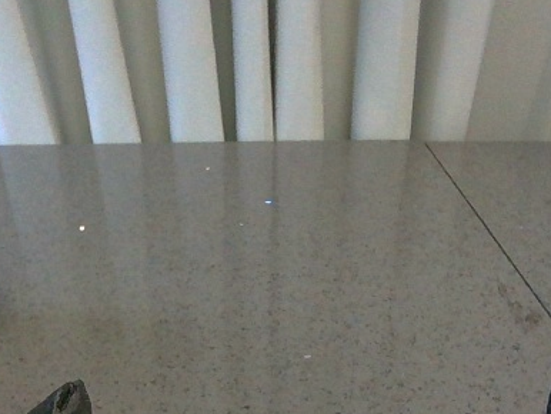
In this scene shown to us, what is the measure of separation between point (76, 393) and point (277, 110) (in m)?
0.655

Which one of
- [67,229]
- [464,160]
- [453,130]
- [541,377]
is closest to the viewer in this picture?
[541,377]

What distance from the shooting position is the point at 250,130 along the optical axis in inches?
28.77

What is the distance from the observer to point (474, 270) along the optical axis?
451 millimetres

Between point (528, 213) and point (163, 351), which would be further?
point (528, 213)

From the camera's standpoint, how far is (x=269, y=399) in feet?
1.044

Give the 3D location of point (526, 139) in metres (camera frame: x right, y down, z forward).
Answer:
(0.329, -0.088, 0.770)

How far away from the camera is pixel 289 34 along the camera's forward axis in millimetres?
678

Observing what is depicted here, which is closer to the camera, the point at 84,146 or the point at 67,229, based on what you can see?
the point at 67,229

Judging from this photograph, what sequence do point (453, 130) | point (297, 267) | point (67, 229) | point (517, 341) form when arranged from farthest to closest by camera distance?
point (453, 130) → point (67, 229) → point (297, 267) → point (517, 341)

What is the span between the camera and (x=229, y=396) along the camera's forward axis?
0.320m

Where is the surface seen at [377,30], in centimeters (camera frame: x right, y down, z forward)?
(11.9, -20.6, 69.7)

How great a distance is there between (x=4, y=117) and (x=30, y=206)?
0.213m

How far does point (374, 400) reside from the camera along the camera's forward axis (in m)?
0.317

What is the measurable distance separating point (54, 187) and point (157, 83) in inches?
7.80

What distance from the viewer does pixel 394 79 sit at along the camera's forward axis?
71.8cm

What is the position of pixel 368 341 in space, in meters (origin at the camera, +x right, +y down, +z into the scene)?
(0.061, 0.088, 0.367)

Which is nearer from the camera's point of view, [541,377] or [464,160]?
[541,377]

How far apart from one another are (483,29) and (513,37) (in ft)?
0.143

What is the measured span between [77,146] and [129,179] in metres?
0.141

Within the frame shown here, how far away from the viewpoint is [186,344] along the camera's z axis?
36.4 cm

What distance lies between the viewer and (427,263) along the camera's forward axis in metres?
0.462

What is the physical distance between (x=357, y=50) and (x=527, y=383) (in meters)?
0.494
